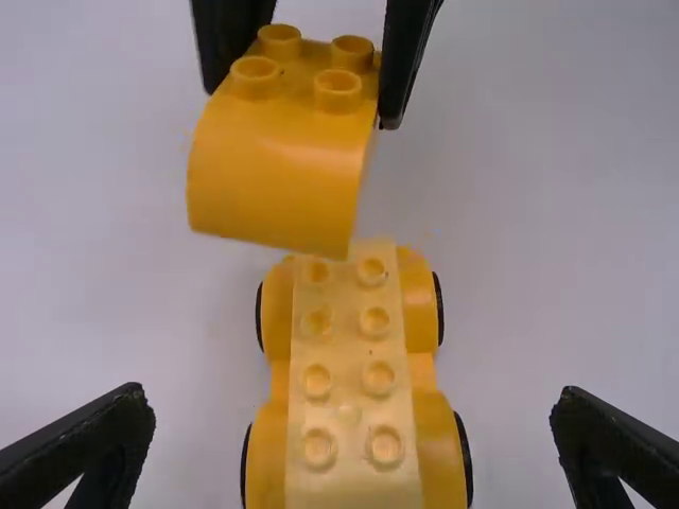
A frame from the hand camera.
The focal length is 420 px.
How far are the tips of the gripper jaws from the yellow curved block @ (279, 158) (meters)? 0.058 meters
